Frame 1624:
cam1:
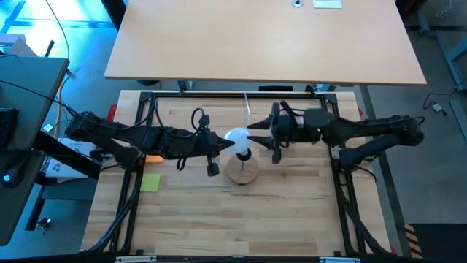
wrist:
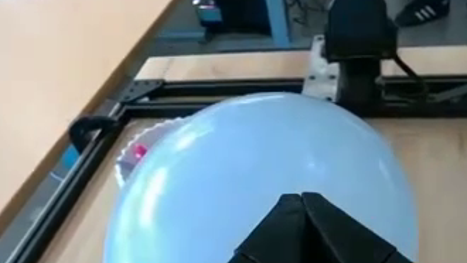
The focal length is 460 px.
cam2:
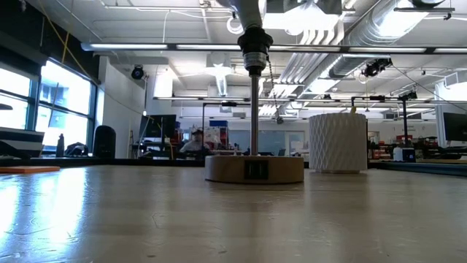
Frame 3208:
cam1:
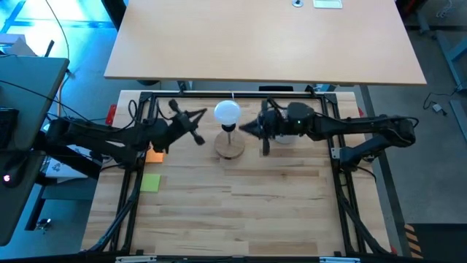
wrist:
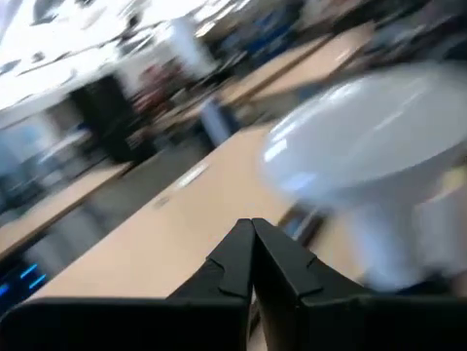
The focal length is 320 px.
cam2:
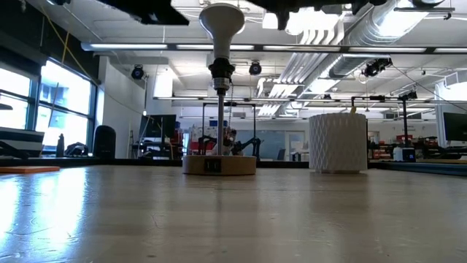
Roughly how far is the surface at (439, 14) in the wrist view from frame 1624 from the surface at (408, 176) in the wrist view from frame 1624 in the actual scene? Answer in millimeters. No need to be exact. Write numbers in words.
Two thousand sixty-one millimetres
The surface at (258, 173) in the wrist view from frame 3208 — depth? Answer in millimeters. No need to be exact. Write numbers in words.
One thousand forty millimetres
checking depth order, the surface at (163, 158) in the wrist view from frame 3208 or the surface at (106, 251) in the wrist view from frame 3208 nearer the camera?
The surface at (106, 251) in the wrist view from frame 3208
